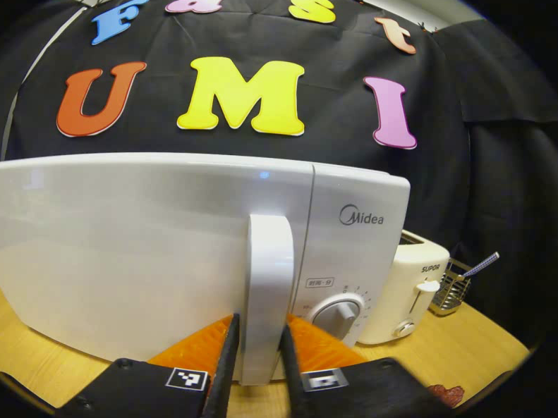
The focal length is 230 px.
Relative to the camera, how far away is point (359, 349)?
23.0 cm

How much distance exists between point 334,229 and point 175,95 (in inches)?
23.20

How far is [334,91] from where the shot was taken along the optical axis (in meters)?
0.556

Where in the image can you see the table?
[24, 361]

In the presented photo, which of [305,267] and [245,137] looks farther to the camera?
[245,137]

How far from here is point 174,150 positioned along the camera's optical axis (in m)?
0.497

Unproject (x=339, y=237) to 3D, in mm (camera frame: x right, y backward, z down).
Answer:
(34, -122, 18)

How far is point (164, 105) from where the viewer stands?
478 millimetres

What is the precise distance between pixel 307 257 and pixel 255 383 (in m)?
0.122

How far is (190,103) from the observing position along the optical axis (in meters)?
0.493

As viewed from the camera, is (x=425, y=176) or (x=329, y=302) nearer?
(x=329, y=302)

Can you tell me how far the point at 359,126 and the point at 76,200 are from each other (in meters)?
0.635

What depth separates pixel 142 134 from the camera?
473 mm

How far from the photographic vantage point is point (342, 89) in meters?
0.557

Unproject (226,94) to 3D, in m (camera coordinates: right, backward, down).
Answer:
(-0.130, -0.511, -0.342)

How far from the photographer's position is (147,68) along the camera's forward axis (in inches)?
17.56

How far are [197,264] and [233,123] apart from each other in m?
0.500
